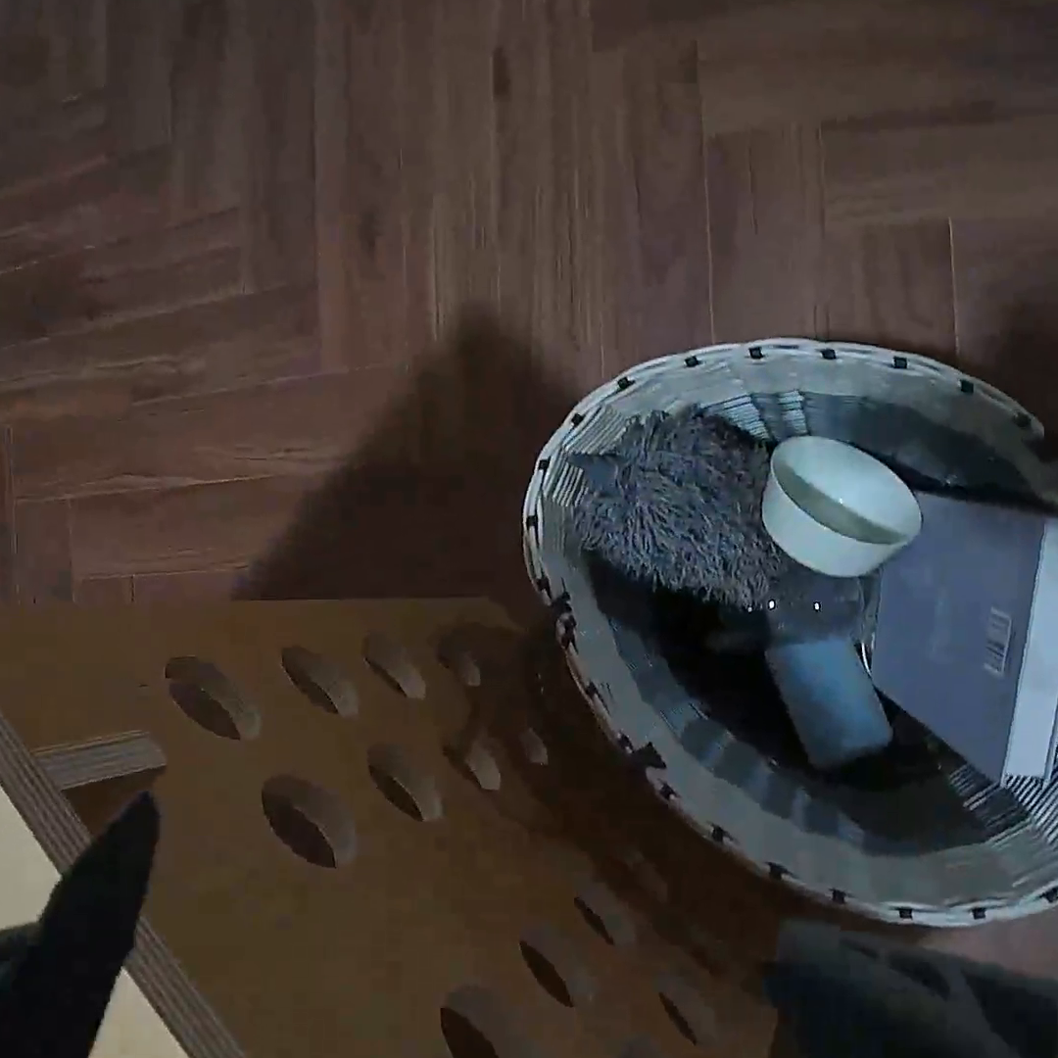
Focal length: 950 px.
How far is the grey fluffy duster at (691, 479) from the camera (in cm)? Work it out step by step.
Actual size ~ 12.4 cm
Endpoints: (661, 587), (710, 413)
Size in pixels = sqrt((710 - 661)**2 + (587 - 413)**2) = 181 px
Depth = focal length * actual size / size in pixels = 950 * 12.4 / 181 = 65.1 cm
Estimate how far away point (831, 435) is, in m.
0.672
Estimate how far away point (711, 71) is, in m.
0.853
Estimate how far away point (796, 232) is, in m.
0.837
